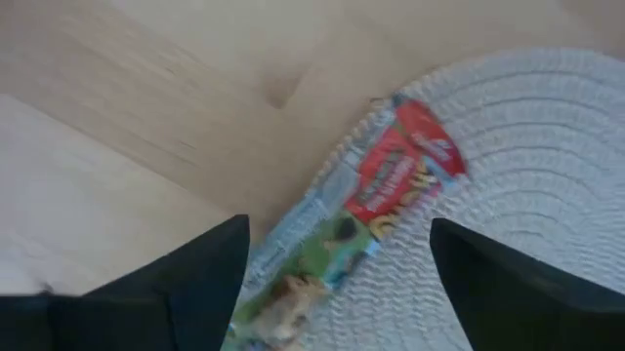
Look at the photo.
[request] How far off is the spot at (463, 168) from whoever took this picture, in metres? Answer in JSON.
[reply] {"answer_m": 0.121}
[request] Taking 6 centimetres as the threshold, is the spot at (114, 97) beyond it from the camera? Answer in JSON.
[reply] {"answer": true}
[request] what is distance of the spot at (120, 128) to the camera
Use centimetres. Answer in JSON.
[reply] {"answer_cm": 11.6}
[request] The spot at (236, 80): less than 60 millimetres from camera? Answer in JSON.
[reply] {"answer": false}
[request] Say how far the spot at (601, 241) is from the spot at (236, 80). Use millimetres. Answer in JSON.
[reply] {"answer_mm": 167}
